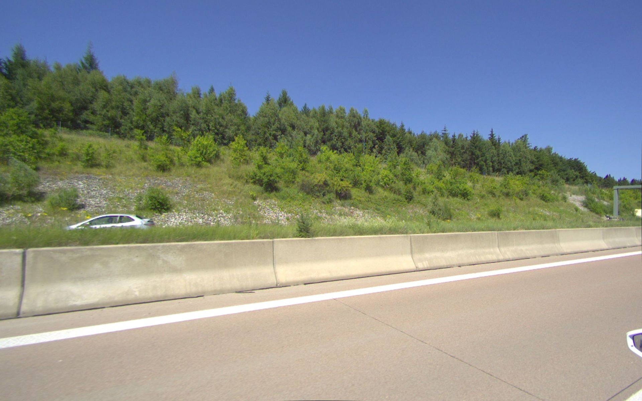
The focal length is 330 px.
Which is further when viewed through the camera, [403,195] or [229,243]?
[403,195]

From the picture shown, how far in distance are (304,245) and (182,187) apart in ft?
95.1

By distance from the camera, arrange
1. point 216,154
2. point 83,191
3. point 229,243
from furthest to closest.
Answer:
point 216,154
point 83,191
point 229,243

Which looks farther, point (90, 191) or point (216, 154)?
point (216, 154)

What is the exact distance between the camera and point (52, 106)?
1746 inches

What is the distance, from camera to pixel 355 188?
42.3m

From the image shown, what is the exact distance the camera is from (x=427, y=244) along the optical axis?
822 centimetres

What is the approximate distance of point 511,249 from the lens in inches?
391

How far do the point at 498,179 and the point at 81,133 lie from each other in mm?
71367

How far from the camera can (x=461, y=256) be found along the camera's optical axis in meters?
8.69

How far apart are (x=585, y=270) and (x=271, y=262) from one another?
753cm

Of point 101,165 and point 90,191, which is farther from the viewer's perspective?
point 101,165

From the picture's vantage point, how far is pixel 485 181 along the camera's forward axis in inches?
2576

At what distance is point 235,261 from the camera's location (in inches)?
227

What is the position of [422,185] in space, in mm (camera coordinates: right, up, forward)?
(14600, 2510, 48538)

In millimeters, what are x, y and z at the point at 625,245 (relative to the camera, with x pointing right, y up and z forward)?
(12294, -1677, 13394)

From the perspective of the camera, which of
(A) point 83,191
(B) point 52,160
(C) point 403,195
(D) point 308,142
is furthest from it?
(D) point 308,142

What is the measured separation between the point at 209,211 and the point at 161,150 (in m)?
11.9

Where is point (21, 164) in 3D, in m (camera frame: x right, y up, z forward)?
(-22.21, 2.70, 24.23)

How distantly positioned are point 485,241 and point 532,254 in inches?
90.5

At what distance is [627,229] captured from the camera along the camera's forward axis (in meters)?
14.8

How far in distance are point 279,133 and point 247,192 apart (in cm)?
3224

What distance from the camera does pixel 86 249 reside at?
4668 millimetres
